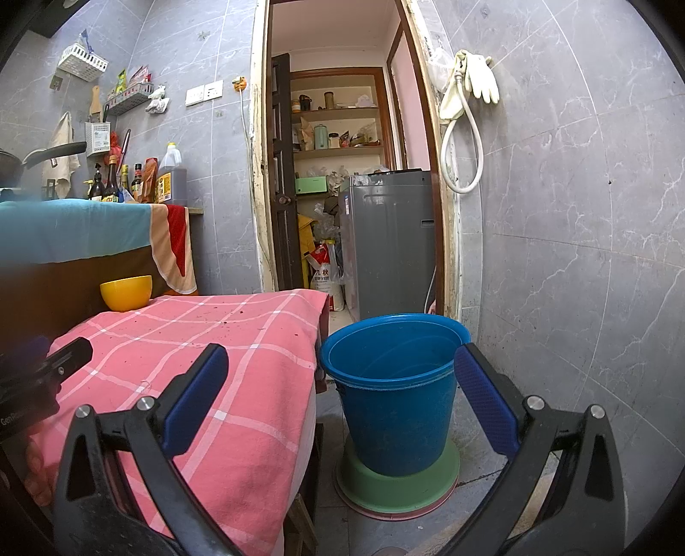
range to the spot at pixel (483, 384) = 0.08 m
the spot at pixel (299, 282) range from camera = 1.81 m
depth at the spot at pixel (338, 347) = 0.51 m
